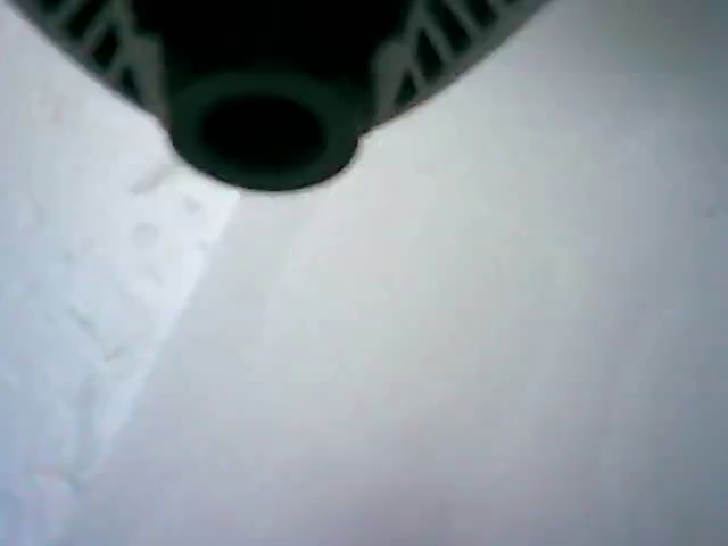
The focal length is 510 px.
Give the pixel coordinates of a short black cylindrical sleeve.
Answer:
[262,131]

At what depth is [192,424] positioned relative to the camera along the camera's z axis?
0.25 metres

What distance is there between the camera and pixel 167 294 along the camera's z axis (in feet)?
0.76

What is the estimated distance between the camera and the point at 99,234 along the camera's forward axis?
22.5 cm

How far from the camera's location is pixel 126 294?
0.23 meters

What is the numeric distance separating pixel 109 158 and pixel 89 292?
61 millimetres

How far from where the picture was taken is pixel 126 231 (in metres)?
0.23

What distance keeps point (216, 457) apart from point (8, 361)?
0.10m

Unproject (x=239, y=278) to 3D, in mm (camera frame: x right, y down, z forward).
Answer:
(-62, 2, 232)

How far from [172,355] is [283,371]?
0.05 m

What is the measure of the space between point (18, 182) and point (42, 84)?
0.140ft

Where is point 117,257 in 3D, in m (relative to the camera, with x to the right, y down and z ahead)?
(-0.115, -0.007, 0.228)

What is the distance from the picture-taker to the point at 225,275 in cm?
23.2

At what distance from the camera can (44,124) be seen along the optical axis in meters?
0.21

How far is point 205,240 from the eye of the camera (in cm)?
22.8
